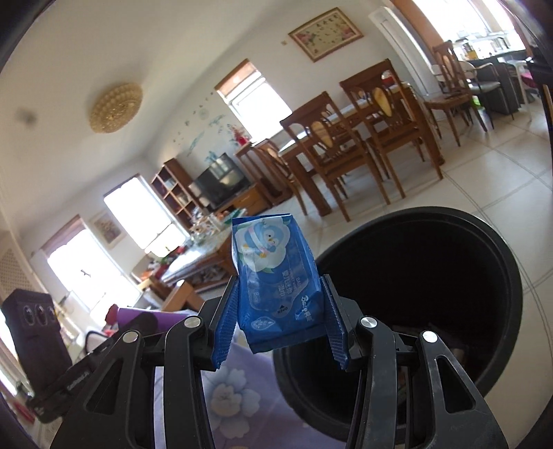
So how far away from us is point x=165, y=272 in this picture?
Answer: 309 centimetres.
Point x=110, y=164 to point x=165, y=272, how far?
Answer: 247 centimetres.
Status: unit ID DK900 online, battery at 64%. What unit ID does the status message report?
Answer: The unit ID is DK900.
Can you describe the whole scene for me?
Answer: The view is tilted and shows a dark gripper holding a glossy blue and white pack beside a large, dark, round container. Behind them is a bright home interior with wooden dining chairs, a table, a shelf unit, windows and a ceiling light.
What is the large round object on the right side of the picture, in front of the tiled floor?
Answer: It is a large, round, dark container that looks like an open bin or tub.
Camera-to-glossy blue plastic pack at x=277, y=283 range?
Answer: 12 centimetres.
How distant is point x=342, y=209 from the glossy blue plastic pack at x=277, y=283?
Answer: 180 centimetres.
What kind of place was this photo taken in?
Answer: It was taken inside a home, in a bright living and dining area with a pale tiled floor.
